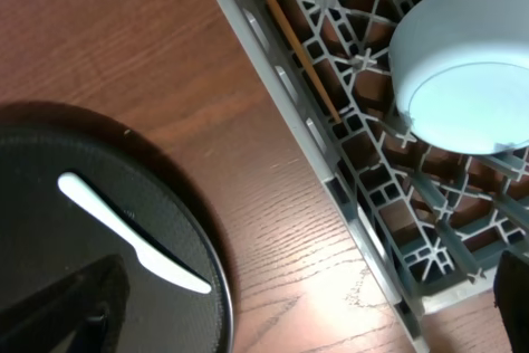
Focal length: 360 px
1. Is the pebbled round black tray @ (30, 239) left or right of the gripper, and by how much?
Left by 10.9 inches
2. Which way is the white bowl @ (489, 44), left or right of the gripper jaws?
Right
3. In its own camera frame, must the tool tip rise or drop to point straight at the white bowl @ (489, 44)?
Up
